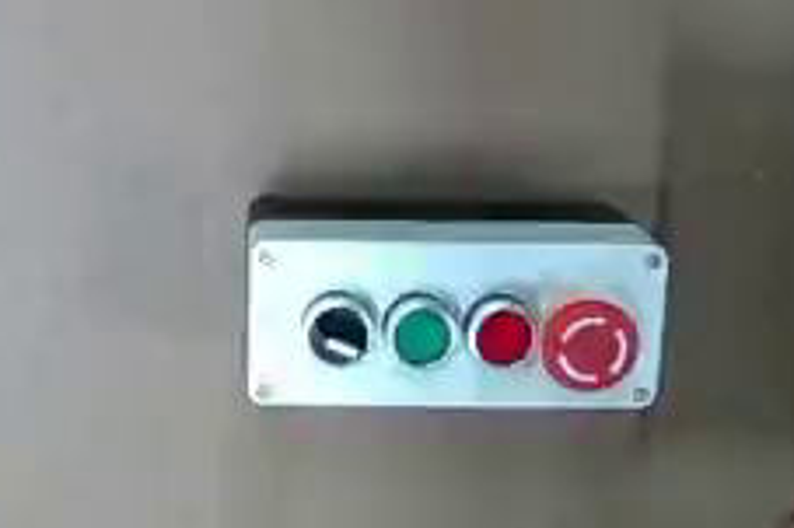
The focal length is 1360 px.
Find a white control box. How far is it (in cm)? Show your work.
Position in the image: (456, 316)
Opposite edges: (250, 310), (663, 315)
Size in the image = sqrt((663 - 250)**2 + (315 - 310)**2) = 413 px
Real size ~ 16.8 cm
Distance = focal length * real size / size in the image = 1360 * 16.8 / 413 = 55.3 cm
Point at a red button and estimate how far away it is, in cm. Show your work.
Position in the image: (589, 333)
Opposite edges: (543, 344), (638, 344)
Size in the image = 638 - 543 = 95 px
Real size ~ 3.8 cm
Distance = focal length * real size / size in the image = 1360 * 3.8 / 95 = 54.4 cm
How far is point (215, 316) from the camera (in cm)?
62.7
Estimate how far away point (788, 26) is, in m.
0.596
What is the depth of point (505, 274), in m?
0.552
